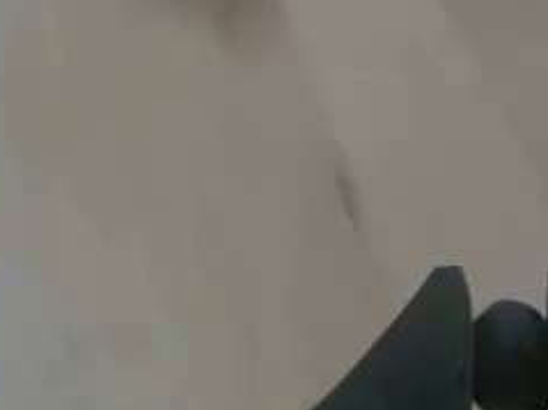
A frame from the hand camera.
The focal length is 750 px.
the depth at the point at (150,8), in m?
0.282 m

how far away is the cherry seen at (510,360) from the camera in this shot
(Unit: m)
0.093 m

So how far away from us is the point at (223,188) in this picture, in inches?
9.2 in

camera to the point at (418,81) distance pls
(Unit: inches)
8.8 in

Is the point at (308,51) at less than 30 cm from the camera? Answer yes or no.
Yes

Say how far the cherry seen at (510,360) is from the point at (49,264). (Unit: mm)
183 mm

